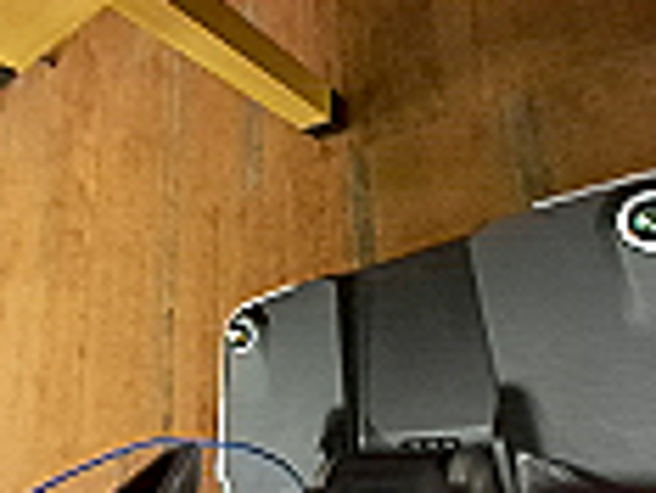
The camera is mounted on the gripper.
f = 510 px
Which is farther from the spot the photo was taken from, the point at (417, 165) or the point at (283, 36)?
That would be the point at (283, 36).
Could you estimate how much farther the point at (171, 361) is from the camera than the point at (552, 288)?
My estimate is 79.8 centimeters.
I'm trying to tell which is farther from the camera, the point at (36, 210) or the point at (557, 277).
The point at (36, 210).
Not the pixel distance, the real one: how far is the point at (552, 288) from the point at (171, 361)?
roughly 105.3 centimeters
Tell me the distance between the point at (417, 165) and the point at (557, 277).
Just about 48.5 centimeters.
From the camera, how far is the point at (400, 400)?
It's 61.4 centimeters away.
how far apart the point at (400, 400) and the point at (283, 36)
About 101.0 centimeters, straight-line.
